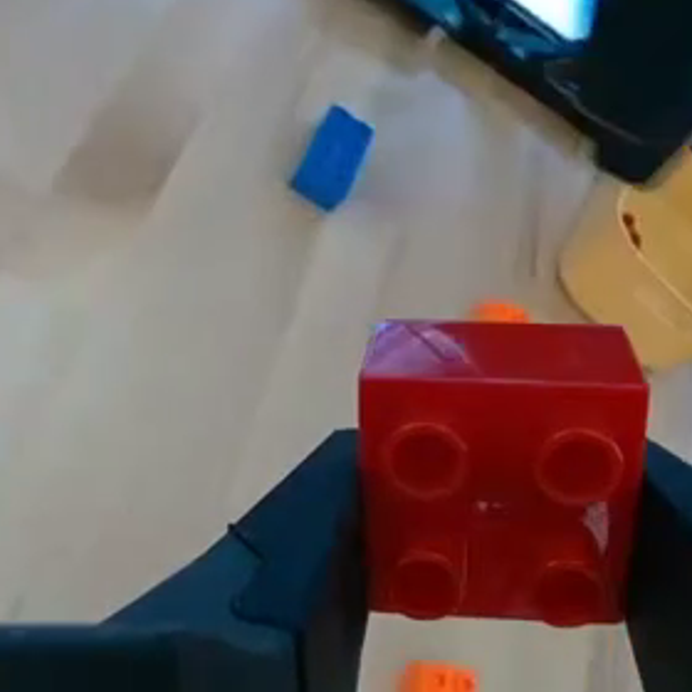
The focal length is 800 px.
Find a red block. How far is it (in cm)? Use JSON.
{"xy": [500, 401], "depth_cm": 8.6}
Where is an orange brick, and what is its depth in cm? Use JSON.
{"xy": [436, 683], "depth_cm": 39.4}
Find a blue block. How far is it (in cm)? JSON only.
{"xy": [332, 164], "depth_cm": 49.8}
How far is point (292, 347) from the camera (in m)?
0.447
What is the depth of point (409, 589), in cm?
9.1
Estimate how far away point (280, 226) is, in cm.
47.8
